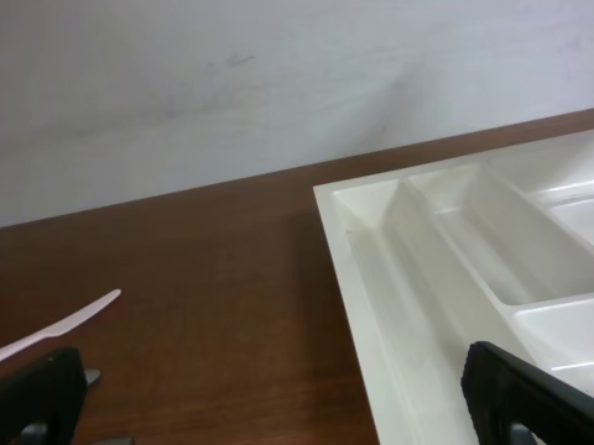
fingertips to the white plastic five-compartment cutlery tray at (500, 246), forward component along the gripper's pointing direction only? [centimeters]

Approximately 24.7 centimeters.

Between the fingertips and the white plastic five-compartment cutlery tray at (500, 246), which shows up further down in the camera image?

In the camera image, the fingertips appear further down.

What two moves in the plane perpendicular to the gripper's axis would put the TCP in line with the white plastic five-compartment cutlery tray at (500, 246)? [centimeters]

It's 20.3 centimeters to the right and 10.7 centimeters down in the gripper's frame.

